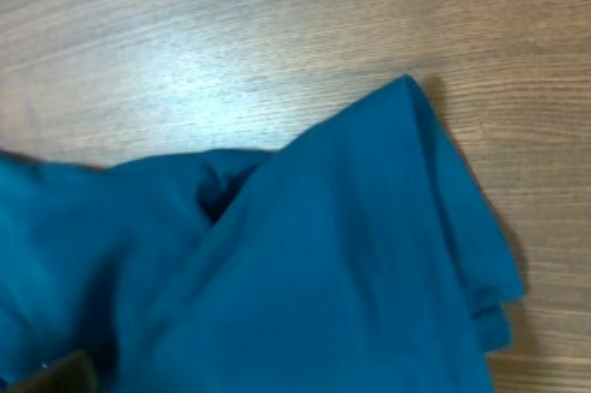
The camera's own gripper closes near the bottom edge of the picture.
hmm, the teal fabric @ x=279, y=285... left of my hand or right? left
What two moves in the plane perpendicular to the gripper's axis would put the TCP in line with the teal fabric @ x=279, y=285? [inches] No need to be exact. 2 left, 5 down
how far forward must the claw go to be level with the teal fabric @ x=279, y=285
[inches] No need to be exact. 8
